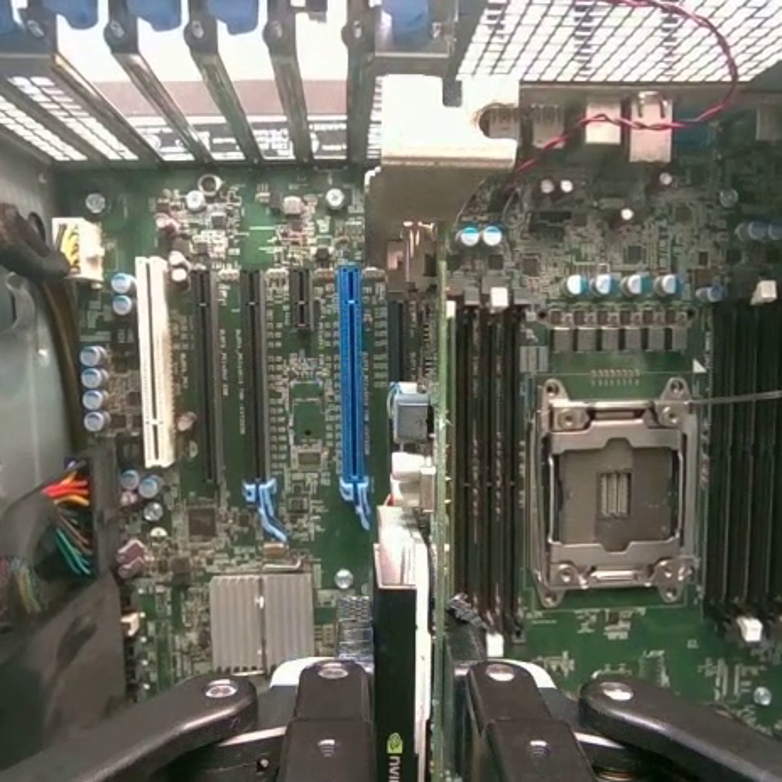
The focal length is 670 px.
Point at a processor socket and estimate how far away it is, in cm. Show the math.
Location: (613, 472)
Edge pixels: (612, 401), (614, 587)
Apparent size = sqrt((614 - 612)^2 + (587 - 401)^2) = 186 px
Physical size ≈ 8.3 cm
Distance = focal length * physical size / apparent size = 670 * 8.3 / 186 = 29.9 cm
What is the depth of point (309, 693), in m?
0.101
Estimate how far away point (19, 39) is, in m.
0.167
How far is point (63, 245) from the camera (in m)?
0.249
